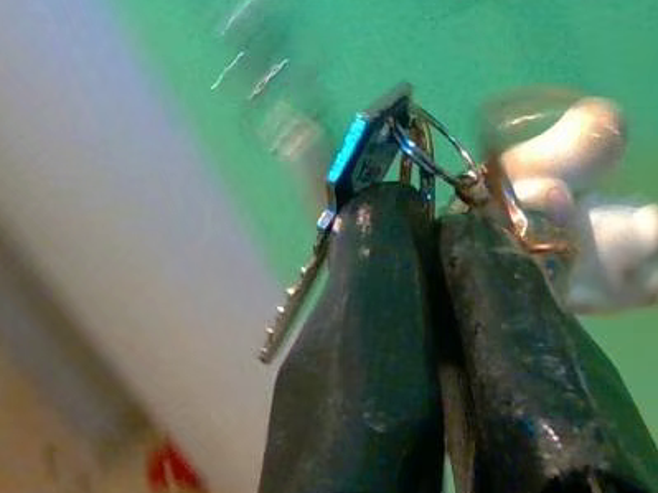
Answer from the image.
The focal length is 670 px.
In this picture, how far from the camera is the spot at [355, 221]? Use cm. No need to be exact.
approx. 8 centimetres
does the spot at [493, 411] sit closer to the lens than the spot at [390, 183] does
(Y/N)
Y
camera to the spot at [493, 328] distance pls
Use cm. No need to be exact.
approx. 7 centimetres
What is the depth value of the spot at [385, 320]? Use cm. No need to be exact.
approx. 7 centimetres
Tell me the distance from the camera to the spot at [263, 124]. Use cm. No need to be exact.
approx. 23 centimetres
10 centimetres — is the spot at [510, 338] closer than that to the camera? (Y/N)
Y
